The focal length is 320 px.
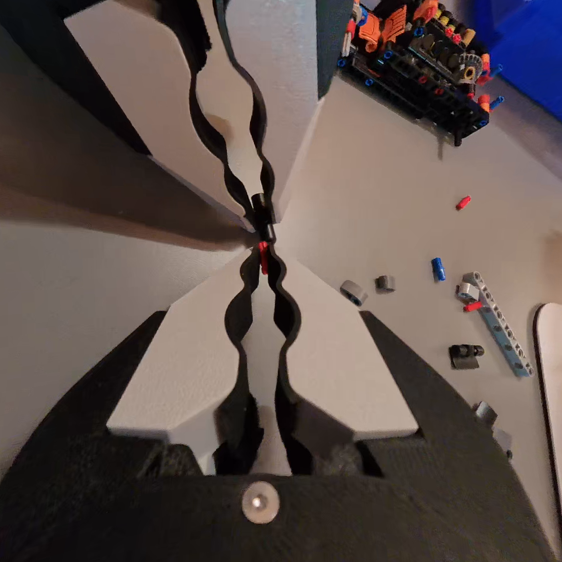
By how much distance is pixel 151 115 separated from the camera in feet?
0.324

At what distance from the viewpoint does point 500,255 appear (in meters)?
0.267

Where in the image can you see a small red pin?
[263, 257]

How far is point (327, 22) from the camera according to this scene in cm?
9.0

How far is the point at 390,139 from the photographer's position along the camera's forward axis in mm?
232

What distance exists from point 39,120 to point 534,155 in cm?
40.2

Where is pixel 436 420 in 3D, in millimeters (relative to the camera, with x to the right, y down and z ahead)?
(31, 28, 67)

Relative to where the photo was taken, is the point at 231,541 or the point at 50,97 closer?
the point at 231,541

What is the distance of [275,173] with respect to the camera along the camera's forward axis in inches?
4.95

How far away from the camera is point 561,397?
26.0 cm

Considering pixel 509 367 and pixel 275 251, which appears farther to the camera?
pixel 509 367

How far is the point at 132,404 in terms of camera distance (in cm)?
6.6

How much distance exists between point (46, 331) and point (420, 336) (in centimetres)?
19.9

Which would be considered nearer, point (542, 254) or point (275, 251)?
point (275, 251)

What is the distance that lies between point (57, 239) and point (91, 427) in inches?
3.72

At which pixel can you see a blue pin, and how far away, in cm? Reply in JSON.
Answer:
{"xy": [437, 269], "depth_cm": 22.3}

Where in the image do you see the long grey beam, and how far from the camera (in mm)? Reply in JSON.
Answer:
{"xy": [499, 324], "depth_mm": 236}

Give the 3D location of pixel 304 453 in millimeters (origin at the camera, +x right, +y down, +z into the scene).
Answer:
(11, 83, 157)

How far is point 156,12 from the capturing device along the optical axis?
8.3cm

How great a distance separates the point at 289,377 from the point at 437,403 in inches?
1.26
